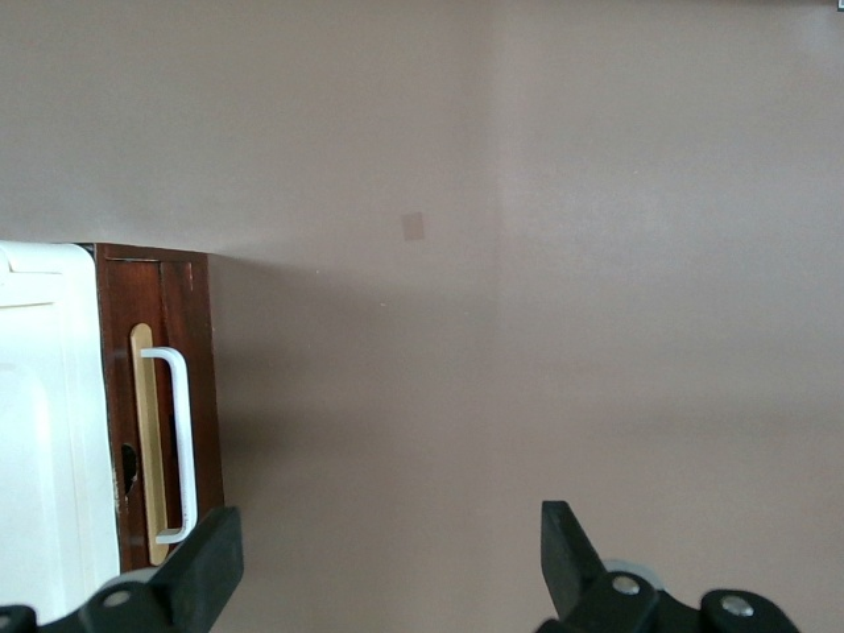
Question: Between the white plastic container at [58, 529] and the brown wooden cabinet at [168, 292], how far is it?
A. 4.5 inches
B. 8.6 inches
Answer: B

